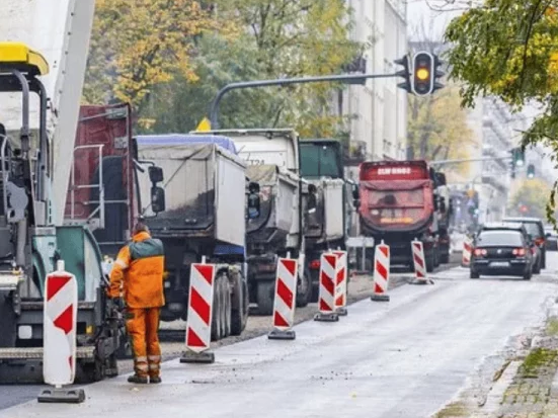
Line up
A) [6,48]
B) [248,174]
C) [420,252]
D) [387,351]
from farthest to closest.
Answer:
[420,252] > [248,174] > [387,351] > [6,48]

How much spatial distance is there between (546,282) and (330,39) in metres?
9.05

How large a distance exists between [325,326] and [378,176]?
107ft

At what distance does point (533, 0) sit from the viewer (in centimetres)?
2027

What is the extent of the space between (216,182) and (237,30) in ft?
94.1

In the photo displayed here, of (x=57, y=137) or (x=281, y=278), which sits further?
(x=281, y=278)

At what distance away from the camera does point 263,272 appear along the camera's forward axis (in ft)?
125

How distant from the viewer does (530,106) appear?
27.9 meters

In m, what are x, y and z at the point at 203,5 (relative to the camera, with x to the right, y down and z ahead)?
(-2.14, -5.75, 61.94)

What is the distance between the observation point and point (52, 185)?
21.1 meters

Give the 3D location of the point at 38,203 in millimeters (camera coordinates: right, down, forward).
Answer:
(-2259, -47, 20597)

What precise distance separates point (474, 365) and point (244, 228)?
33.4 feet

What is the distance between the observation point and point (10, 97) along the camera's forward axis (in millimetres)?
20600

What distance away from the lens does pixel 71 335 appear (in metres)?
18.2

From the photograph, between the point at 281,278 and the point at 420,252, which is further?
the point at 420,252

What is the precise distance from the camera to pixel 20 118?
2061cm

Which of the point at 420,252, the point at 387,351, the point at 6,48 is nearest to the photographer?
the point at 6,48

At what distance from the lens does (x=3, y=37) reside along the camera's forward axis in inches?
840

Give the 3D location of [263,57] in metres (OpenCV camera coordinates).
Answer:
(-0.42, -4.22, 60.91)

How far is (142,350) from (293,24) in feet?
136

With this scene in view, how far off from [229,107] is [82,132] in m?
34.2

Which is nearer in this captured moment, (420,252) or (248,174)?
(248,174)

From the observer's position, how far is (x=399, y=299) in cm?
4710
